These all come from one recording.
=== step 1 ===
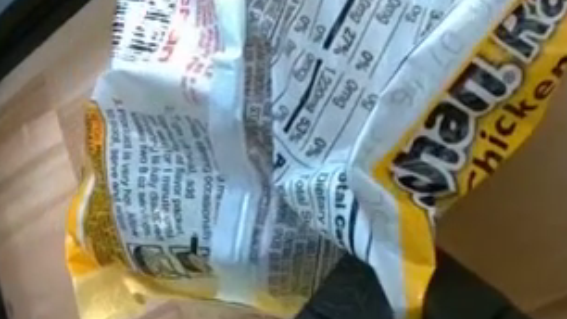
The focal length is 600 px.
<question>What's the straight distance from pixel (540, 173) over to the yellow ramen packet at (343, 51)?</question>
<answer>They're about 5.4 cm apart.</answer>
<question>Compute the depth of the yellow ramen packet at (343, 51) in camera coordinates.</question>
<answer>8.6 cm.</answer>
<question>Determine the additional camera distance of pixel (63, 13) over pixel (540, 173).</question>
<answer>Approximately 7.3 cm.</answer>
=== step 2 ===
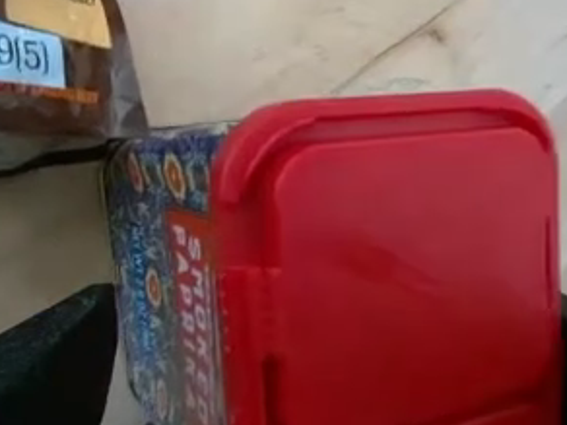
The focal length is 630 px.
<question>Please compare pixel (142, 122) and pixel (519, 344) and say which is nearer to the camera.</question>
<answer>Pixel (519, 344), by the look of it.</answer>
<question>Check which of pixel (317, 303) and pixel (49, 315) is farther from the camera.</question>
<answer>Pixel (49, 315) is further away.</answer>
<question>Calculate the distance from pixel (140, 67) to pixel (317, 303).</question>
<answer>I'd say 8.6 cm.</answer>
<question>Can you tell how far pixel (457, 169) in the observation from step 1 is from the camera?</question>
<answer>It's about 8.4 cm away.</answer>
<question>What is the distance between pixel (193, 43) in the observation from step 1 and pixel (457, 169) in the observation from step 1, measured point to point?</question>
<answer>roughly 4.5 cm</answer>
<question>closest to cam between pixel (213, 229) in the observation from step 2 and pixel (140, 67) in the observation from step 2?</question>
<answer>Pixel (213, 229) in the observation from step 2 is the nearer one.</answer>
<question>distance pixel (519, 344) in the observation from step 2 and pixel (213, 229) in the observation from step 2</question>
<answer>Roughly 4.1 cm.</answer>
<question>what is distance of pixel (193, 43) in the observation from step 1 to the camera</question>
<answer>Somewhere near 9.6 cm.</answer>
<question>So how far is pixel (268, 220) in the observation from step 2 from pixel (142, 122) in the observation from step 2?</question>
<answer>About 6.2 cm apart.</answer>
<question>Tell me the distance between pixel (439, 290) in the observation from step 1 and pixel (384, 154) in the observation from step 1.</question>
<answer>My estimate is 2.0 cm.</answer>
